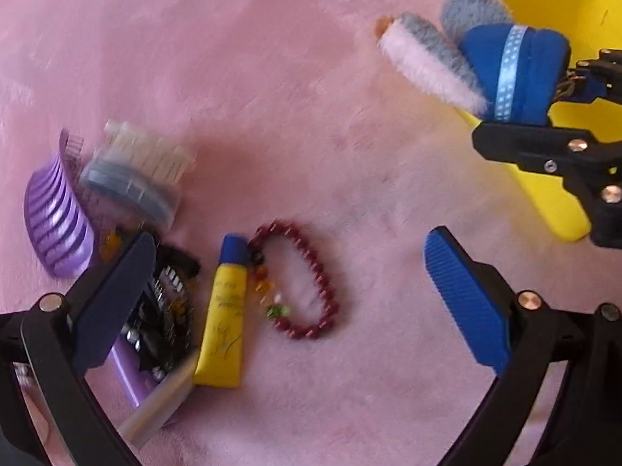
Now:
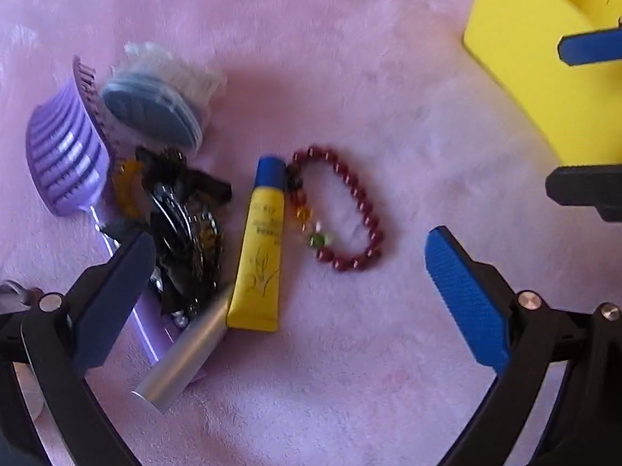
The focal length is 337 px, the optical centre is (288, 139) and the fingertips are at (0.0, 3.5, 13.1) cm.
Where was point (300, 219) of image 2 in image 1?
[261, 292]
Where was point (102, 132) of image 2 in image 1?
[87, 208]
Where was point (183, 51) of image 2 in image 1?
[161, 120]
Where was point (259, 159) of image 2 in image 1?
[224, 237]
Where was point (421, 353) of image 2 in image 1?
[368, 413]
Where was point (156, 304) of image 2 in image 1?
[135, 358]
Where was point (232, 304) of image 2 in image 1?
[198, 365]
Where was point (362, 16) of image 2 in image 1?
[338, 72]
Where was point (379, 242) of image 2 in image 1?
[333, 313]
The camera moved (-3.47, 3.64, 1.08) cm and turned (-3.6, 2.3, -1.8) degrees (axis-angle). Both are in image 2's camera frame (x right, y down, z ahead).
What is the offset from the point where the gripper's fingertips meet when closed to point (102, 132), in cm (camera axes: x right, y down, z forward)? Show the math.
In image 1: (87, 208)
Lens distortion: too large to triangulate
Depth ≈ 17.9 cm
Right of the camera ≈ -11.1 cm
Down from the camera ≈ -0.4 cm
From the fingertips = (right, down, depth) - fingertips = (-11.1, -0.4, 17.9) - (0.0, 3.5, 13.1) = (-11.1, -3.9, 4.8) cm
Is that point where the fingertips would close? no
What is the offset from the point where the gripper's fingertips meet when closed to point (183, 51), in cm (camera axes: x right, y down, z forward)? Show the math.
In image 1: (161, 120)
Lens distortion: too large to triangulate
Depth ≈ 27.2 cm
Right of the camera ≈ -9.1 cm
Down from the camera ≈ -7.5 cm
From the fingertips = (right, down, depth) - fingertips = (-9.1, -7.5, 27.2) - (0.0, 3.5, 13.1) = (-9.1, -11.0, 14.1) cm
Is that point where the fingertips would close? no
